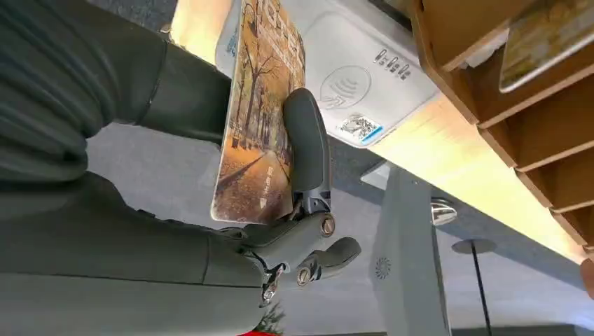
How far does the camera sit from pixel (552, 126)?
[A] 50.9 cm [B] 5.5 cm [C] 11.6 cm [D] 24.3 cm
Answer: C
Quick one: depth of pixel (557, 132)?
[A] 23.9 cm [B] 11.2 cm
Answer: B
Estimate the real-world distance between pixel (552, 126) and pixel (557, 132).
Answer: 0.5 cm
